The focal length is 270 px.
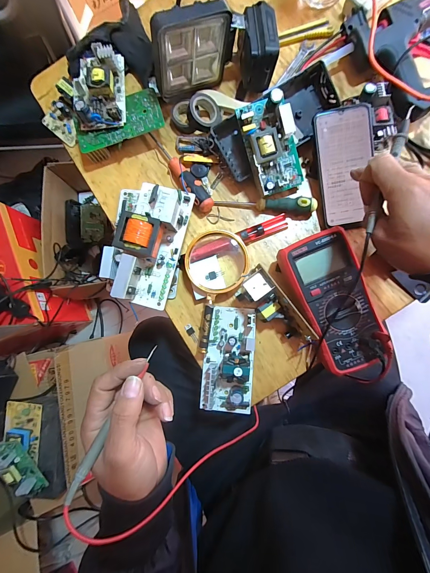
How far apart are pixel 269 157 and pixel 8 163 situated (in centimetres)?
113.0

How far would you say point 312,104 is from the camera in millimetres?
402

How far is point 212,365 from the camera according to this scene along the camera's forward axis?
38.8cm

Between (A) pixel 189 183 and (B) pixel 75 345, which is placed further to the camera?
(B) pixel 75 345

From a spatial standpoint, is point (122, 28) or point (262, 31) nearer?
point (262, 31)

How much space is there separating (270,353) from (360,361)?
117 mm

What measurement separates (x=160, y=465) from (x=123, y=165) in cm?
43.0

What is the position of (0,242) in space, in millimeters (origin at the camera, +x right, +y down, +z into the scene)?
(-606, -125, 759)

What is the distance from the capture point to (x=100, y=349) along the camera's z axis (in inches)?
27.34

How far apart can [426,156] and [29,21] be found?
78.8cm

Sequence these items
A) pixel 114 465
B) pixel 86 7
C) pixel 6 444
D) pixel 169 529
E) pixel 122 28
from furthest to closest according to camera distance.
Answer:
pixel 86 7
pixel 6 444
pixel 122 28
pixel 169 529
pixel 114 465

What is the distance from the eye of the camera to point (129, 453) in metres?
0.231

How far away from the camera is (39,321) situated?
0.705 metres

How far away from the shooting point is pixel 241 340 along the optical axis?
0.389 m

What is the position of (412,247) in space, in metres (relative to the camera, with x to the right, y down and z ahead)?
(0.177, -0.035, 0.240)

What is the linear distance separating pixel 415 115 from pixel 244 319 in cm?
37.7

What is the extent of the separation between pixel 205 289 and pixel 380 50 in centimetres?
42.3

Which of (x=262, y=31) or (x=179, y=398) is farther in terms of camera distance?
(x=179, y=398)

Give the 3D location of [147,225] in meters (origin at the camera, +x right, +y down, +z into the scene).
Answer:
(-0.085, -0.077, 0.340)

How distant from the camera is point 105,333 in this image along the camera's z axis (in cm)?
97.7

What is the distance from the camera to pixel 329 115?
0.371 metres

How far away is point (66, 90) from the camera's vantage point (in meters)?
0.422

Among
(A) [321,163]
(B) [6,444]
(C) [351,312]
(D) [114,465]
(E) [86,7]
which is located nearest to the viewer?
(D) [114,465]
